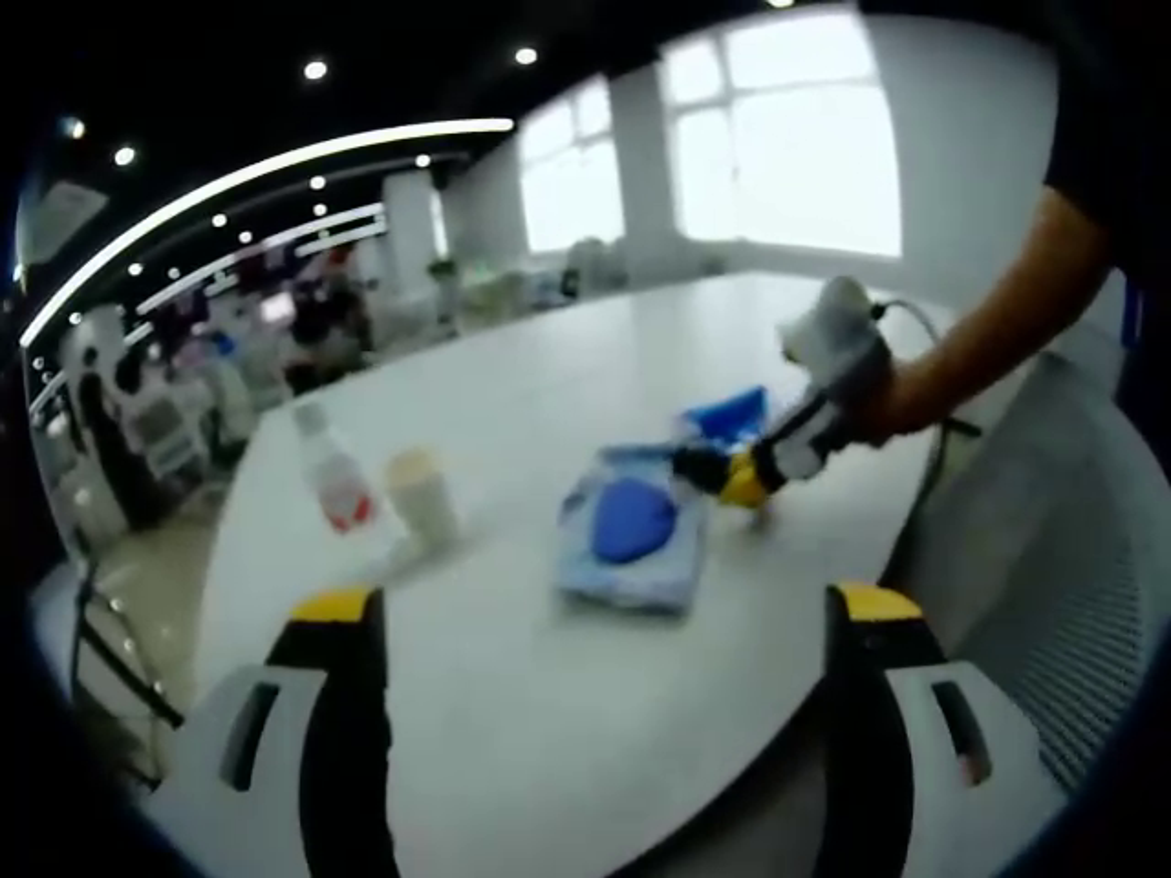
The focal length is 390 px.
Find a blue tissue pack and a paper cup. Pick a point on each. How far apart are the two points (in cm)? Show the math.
Blue tissue pack: at (655, 580), depth ≈ 27.9 cm
Paper cup: at (416, 485), depth ≈ 30.8 cm
Gap in the image plane ≈ 21.3 cm
Depth gap = 30.8 - 27.9 = 2.9 cm
Distance = sqrt(gap in the image plane^2 + depth gap^2) = sqrt(21.3^2 + 2.9^2) = 21.5 cm
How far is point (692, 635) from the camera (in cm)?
24.1
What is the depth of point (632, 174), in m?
2.860
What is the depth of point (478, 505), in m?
0.403
